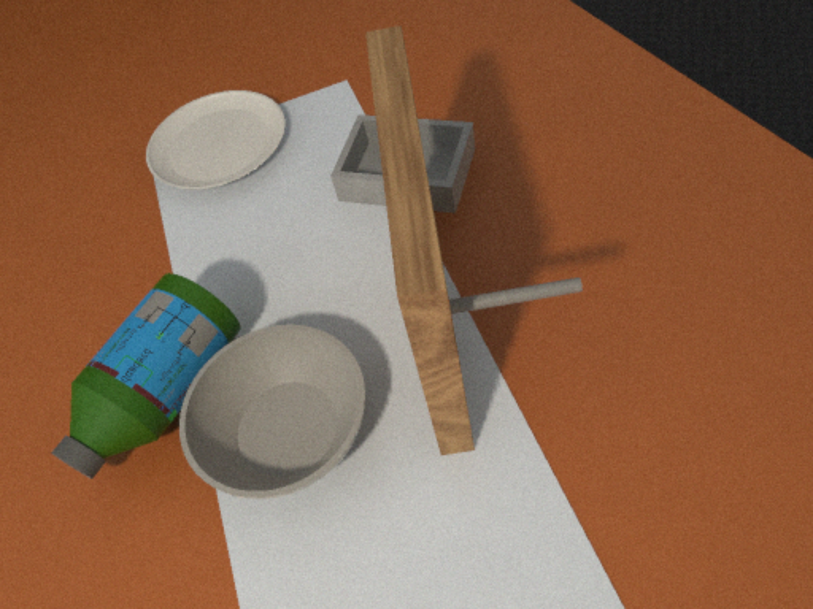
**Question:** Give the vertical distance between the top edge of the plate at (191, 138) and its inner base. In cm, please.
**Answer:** 0.8

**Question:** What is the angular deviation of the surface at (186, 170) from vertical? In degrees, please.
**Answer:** 88

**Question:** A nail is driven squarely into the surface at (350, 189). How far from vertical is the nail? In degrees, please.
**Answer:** 90

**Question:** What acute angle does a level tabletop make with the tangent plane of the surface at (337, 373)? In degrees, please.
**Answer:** 54

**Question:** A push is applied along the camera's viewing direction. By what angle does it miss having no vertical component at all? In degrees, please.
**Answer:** 54

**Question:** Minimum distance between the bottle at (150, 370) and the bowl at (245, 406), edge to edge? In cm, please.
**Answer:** 0.4

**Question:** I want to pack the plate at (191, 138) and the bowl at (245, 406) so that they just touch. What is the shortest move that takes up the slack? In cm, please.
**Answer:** 18.7

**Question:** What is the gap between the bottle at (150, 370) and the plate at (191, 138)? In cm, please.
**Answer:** 12.8

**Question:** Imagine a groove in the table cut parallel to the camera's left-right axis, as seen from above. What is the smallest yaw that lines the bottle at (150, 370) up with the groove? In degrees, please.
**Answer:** 61

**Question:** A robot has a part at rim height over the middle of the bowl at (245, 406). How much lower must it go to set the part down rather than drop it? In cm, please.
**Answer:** 3.4

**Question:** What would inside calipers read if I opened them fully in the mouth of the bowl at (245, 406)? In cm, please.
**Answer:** 11.3

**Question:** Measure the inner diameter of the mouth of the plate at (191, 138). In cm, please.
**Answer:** 12.7

